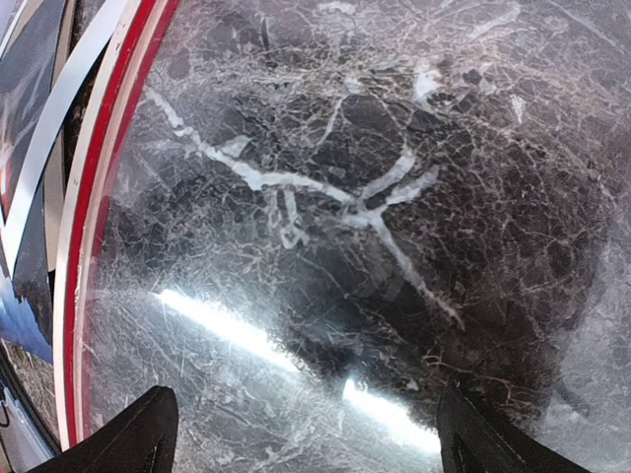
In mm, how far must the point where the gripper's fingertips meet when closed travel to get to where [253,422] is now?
52

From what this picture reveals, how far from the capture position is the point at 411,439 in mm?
102

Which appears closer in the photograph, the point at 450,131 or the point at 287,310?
the point at 450,131

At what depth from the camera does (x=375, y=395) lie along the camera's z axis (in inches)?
4.23

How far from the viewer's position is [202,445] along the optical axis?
0.477 feet

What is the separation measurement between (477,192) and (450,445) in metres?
0.078

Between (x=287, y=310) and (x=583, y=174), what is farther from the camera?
(x=287, y=310)

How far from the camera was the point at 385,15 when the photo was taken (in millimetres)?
100

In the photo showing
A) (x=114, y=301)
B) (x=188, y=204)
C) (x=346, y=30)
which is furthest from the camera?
(x=114, y=301)

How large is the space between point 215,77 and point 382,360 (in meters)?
0.131

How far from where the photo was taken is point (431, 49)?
0.095m

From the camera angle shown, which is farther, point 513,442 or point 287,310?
point 287,310

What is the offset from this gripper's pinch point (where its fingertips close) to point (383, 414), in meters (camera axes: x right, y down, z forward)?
(0.027, 0.011, 0.013)

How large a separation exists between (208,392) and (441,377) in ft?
0.334

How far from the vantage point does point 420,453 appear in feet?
0.329

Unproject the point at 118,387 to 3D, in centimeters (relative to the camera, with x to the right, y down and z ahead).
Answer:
(-11.7, 9.4, 17.4)

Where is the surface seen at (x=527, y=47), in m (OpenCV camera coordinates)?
(0.071, -0.061, 0.081)

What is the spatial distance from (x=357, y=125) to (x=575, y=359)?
0.105m

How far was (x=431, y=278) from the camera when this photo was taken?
9.9cm

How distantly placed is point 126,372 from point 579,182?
0.229 meters

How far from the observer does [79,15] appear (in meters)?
0.199

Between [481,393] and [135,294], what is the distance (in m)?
0.162

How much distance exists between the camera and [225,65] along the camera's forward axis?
0.426 ft

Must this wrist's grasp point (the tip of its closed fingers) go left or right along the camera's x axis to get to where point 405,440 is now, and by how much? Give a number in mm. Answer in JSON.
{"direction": "right", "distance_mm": 35}

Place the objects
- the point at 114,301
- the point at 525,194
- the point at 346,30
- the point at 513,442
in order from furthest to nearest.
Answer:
the point at 114,301, the point at 346,30, the point at 525,194, the point at 513,442

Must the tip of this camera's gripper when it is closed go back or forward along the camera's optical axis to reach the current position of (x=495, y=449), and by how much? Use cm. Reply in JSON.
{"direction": "back", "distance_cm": 3.4}

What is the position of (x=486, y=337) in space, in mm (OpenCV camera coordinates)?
(56, 31, 92)
